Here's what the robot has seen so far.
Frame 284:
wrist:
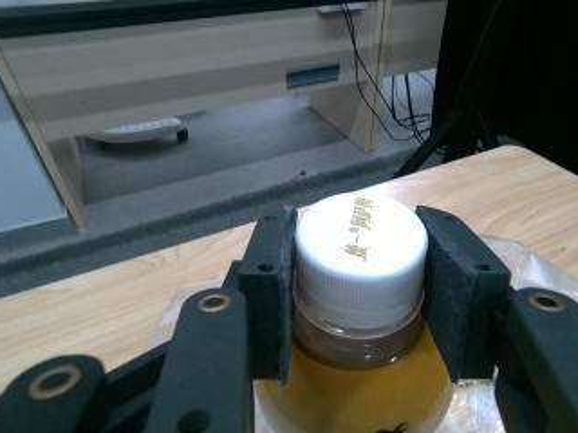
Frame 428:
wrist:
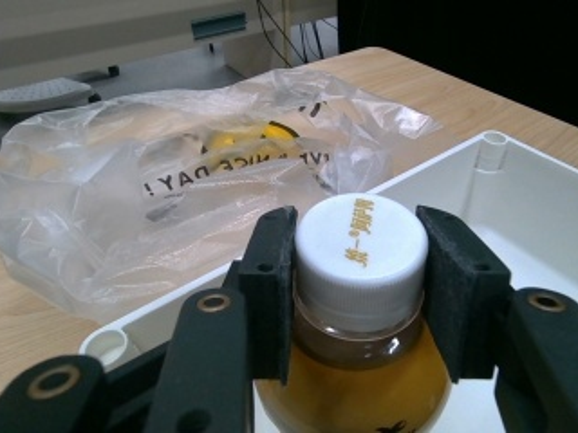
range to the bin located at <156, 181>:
33.4 centimetres
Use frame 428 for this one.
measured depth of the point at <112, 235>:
24.7 centimetres
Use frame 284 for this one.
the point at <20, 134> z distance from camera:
112.9 centimetres
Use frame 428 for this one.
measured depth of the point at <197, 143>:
34.9 centimetres
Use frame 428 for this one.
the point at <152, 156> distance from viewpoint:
33.3 centimetres
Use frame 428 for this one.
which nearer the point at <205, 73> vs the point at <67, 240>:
the point at <67, 240>
